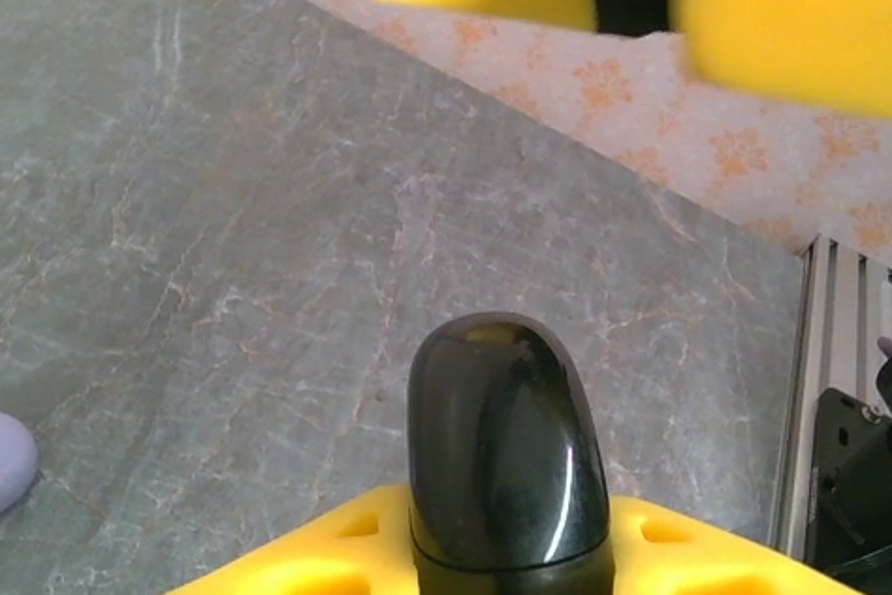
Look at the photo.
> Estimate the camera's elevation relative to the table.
~0.328 metres.
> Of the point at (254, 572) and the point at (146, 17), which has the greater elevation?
The point at (254, 572).
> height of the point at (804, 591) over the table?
~0.274 metres.
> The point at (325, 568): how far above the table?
~0.258 metres.
